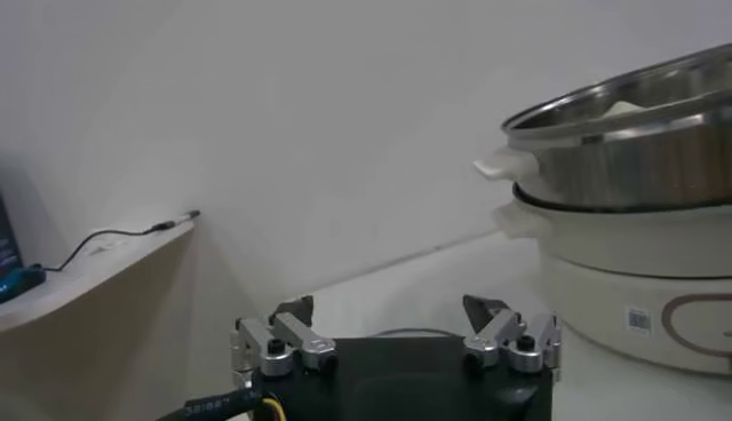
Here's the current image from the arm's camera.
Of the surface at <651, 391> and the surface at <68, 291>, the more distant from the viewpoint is the surface at <68, 291>.
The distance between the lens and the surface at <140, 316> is 75.4 cm.
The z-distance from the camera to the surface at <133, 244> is 60.2 cm.
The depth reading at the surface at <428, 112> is 65.6 cm.
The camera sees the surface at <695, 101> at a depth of 23.0 cm.
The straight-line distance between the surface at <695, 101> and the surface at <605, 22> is 49.6 cm.
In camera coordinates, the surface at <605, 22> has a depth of 61.6 cm.
